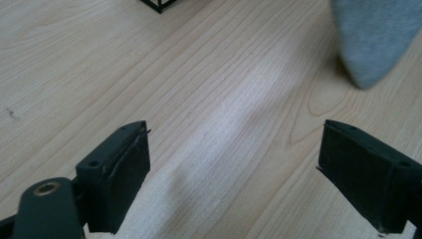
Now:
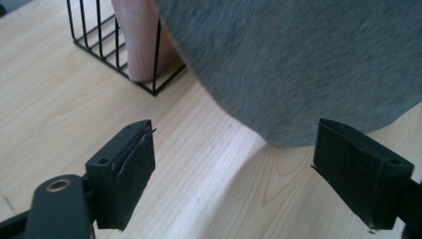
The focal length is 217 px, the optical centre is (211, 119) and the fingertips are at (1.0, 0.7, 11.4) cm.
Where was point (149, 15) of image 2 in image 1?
out of view
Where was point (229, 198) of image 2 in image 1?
[245, 134]
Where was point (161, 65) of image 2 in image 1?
out of view
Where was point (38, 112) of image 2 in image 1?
[15, 20]
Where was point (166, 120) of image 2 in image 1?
[172, 41]
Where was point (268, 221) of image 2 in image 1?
[292, 166]
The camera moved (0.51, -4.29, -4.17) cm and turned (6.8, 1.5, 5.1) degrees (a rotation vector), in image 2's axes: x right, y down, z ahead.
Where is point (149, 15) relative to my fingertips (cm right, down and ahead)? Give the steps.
Same point in image 1: out of view, so can't triangulate
Depth by eye ~ 20.1 cm
Right of the camera = (x - centre x) * depth / focal length = (149 - 211) * 20.1 / 217 = -5.7 cm
Down from the camera = (y - centre y) * depth / focal length = (15 - 119) * 20.1 / 217 = -9.6 cm
From the fingertips = (right, down, depth) - fingertips = (-5.7, -9.6, 20.1) - (1.0, 0.7, 11.4) = (-6.7, -10.3, 8.7) cm
Between the fingers? no
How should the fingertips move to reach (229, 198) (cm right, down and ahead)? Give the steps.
Same point in image 1: (245, 134)
Lens distortion: small
Corrected for the turn = (245, 134) rotated by (-6.8, -1.5, -5.1) degrees = (242, 157)
Parallax in y = 157 - 198 = -41 px
Pixels from centre = 157 - 119 = 38 px
Depth = (focal length * move down - pixels from centre * move ahead) / parallax = (217 * (-4.29) - 38 * (-4.17)) / (-41) = (-930.93 - (-158.46)) / (-41) = -772.47 / (-41) = 18.8 cm
Right of the camera = (x - centre x) * depth / focal length = (229 - 211) * 18.8 / 217 = 1.6 cm
Down from the camera = (y - centre y) * depth / focal length = (198 - 119) * 18.8 / 217 = 6.8 cm
From the fingertips = (right, down, depth) - fingertips = (1.6, 6.8, 18.8) - (1.0, 0.7, 11.4) = (0.6, 6.1, 7.4) cm
Between the fingers? no
